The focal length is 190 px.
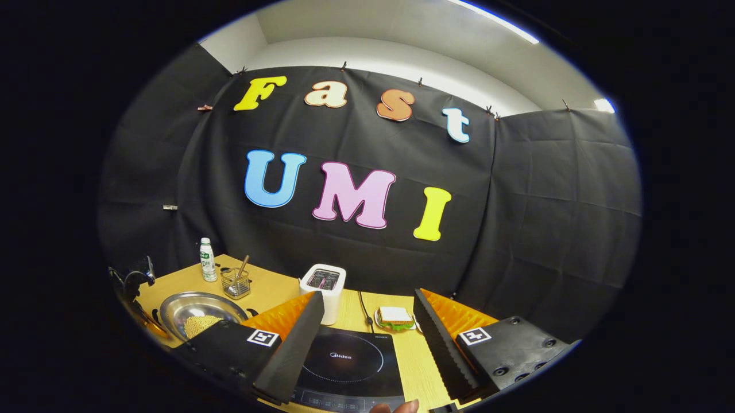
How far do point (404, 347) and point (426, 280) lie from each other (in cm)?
61.0

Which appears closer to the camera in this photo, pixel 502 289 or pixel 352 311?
pixel 352 311

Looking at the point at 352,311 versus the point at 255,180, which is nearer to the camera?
the point at 352,311

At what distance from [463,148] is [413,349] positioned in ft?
3.899

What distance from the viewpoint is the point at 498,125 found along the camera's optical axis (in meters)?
1.046

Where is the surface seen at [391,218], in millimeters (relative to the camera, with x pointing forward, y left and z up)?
(937, -118, -42)

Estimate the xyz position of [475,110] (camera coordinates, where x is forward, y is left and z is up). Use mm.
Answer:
(1037, -813, 865)

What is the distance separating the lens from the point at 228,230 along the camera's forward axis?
2.624ft

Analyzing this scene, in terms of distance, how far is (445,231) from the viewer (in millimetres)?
970

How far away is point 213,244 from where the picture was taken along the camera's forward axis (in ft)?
2.496

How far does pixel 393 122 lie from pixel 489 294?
1.258 m

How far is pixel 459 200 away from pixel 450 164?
244mm

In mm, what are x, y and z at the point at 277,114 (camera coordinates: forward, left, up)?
(824, 512, 622)

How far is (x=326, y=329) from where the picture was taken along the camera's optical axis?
41.0 cm

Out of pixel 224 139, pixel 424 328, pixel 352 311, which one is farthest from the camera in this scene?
pixel 224 139

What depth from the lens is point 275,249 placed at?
0.882m

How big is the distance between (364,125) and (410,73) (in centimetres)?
76.2

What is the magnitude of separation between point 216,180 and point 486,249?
159.5 cm

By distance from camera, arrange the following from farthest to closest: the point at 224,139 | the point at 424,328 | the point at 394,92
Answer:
the point at 394,92
the point at 224,139
the point at 424,328

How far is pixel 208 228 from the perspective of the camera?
2.437 ft

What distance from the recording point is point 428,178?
0.962 meters

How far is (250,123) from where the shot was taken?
773 millimetres
